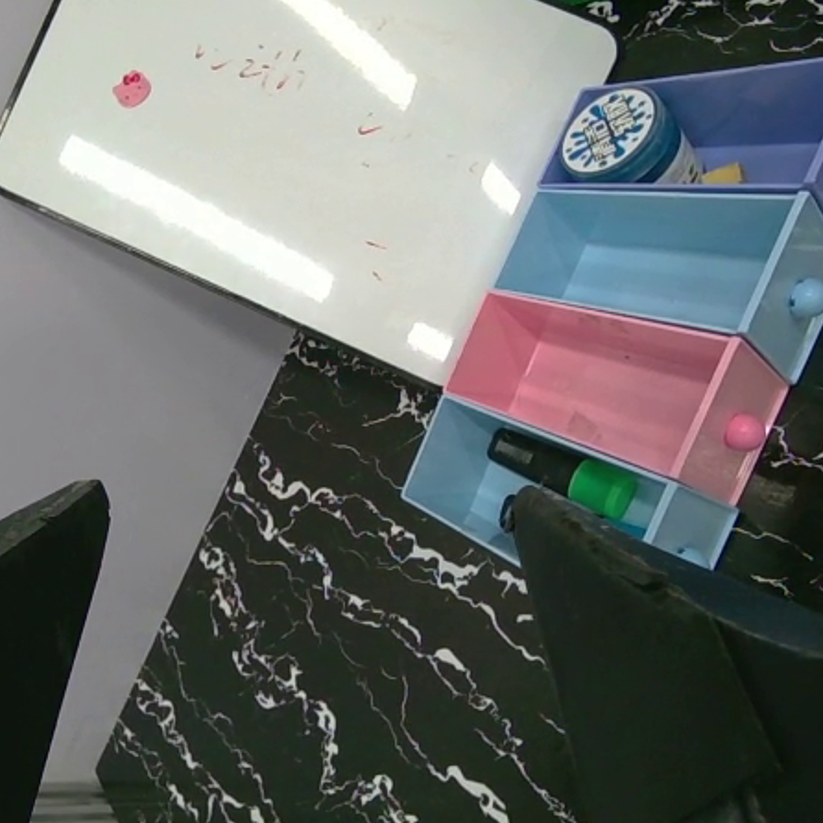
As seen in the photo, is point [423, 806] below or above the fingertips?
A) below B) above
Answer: A
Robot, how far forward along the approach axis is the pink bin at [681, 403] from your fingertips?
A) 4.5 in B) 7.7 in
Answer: B
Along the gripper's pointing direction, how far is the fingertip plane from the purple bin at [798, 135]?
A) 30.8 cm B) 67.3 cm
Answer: A
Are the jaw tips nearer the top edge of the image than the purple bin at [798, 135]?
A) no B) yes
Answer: A
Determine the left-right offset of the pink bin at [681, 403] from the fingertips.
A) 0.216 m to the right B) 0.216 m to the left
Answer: A
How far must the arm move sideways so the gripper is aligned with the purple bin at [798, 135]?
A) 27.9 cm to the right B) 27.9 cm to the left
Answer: A
